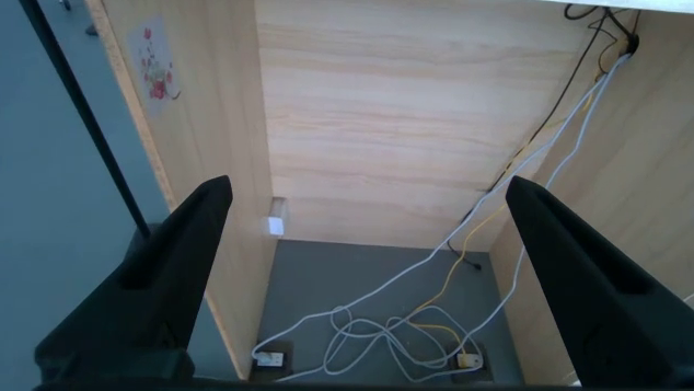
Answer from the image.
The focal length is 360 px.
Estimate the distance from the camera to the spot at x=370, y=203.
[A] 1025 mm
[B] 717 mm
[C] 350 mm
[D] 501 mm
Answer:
A
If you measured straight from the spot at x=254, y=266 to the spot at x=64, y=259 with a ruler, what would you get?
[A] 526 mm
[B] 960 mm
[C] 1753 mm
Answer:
A
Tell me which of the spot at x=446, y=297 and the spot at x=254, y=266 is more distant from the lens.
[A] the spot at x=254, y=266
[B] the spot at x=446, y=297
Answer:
B
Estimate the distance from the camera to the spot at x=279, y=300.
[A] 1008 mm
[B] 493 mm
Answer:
A
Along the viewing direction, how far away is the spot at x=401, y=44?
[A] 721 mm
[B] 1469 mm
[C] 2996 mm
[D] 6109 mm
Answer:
A
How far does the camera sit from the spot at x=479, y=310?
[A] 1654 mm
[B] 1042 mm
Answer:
B
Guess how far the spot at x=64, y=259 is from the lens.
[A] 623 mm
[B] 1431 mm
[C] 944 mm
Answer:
C
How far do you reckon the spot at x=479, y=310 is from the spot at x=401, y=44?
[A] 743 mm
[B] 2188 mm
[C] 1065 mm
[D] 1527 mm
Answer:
A
